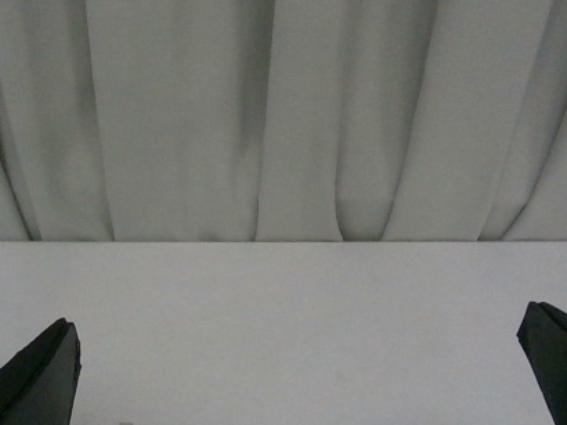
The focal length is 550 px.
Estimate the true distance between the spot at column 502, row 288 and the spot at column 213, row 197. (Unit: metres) 0.278 metres
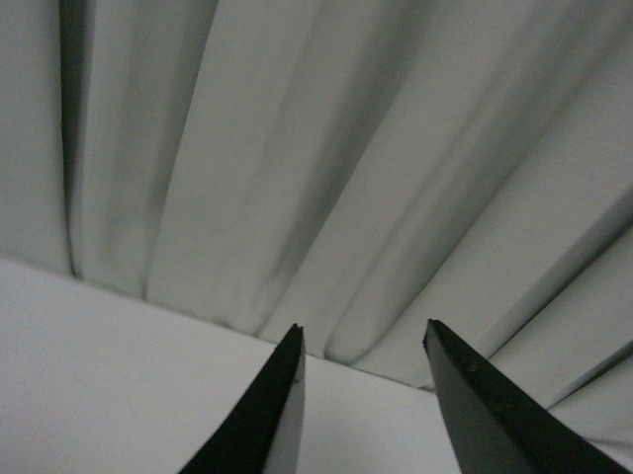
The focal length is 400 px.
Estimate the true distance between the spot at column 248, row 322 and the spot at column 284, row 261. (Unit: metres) 0.099 metres
